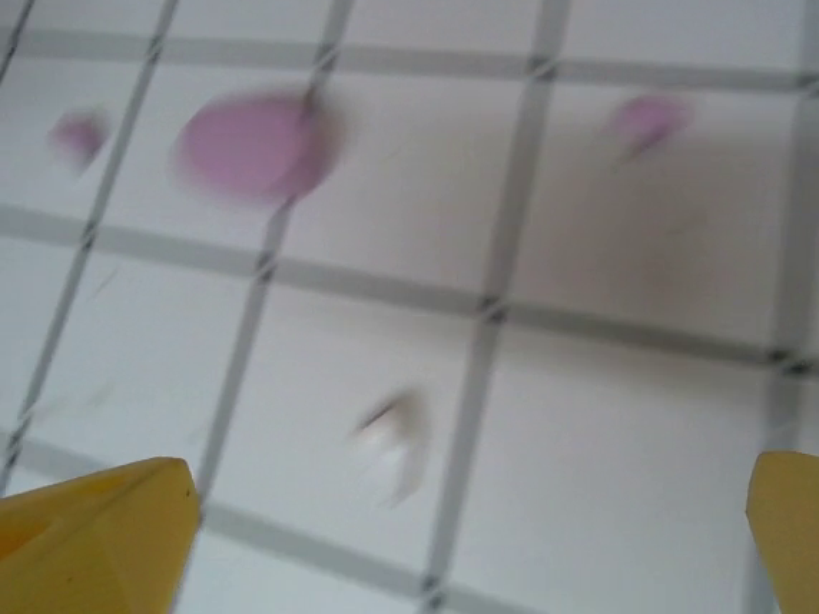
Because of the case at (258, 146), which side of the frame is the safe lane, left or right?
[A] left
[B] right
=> [B] right
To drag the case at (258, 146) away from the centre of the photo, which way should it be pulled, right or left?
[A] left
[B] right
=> [A] left
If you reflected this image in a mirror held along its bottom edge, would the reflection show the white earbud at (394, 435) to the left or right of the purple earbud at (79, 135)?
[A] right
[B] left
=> [A] right
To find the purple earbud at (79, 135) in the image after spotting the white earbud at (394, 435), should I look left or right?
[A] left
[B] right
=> [A] left
